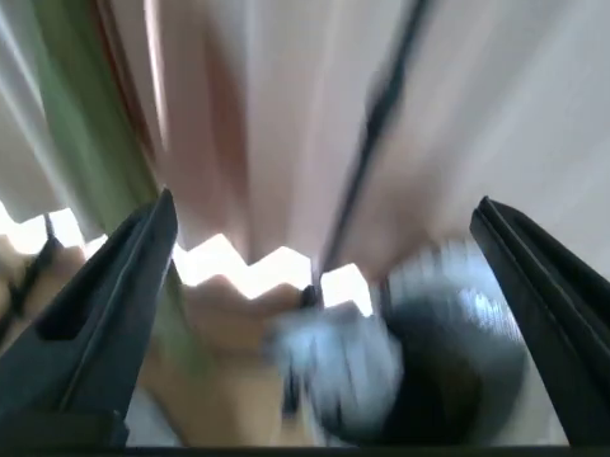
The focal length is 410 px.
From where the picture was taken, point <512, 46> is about 60.4 centimeters away.
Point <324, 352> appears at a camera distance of 62.7 centimeters.
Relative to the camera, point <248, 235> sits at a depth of 111.4 centimeters.
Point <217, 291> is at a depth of 110.2 centimeters.
